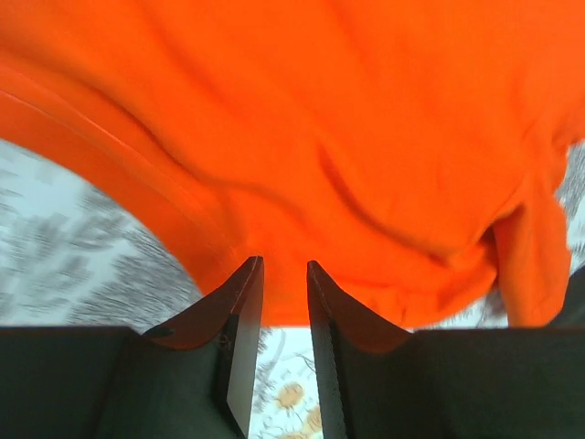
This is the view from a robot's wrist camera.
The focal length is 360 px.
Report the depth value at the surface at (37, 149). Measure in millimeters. 144 mm.
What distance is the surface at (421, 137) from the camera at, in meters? 0.199 m, roughly.
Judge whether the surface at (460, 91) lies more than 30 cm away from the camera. No
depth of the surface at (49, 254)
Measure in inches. Maybe 6.4 in.
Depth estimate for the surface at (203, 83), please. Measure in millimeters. Estimated at 156 mm.
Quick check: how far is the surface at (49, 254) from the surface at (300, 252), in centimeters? About 12.3 cm, straight-line.
